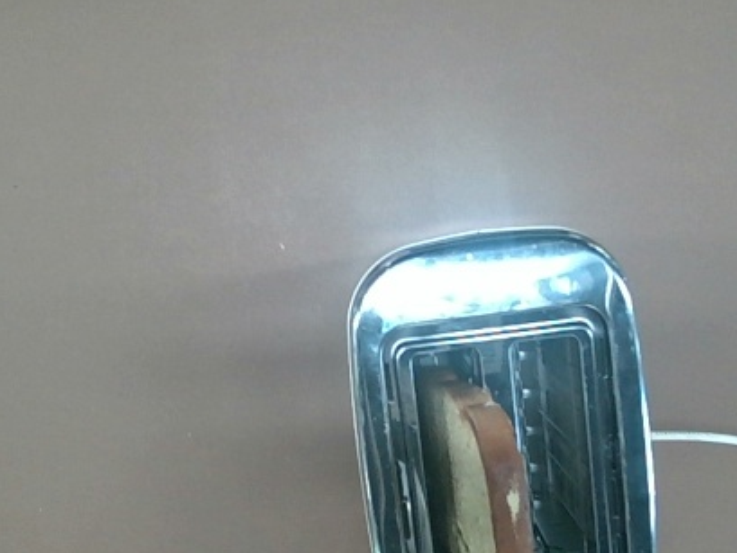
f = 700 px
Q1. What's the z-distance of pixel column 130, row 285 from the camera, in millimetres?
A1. 553mm

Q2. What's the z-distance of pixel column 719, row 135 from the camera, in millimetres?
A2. 534mm

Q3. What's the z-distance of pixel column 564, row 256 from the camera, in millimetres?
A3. 359mm

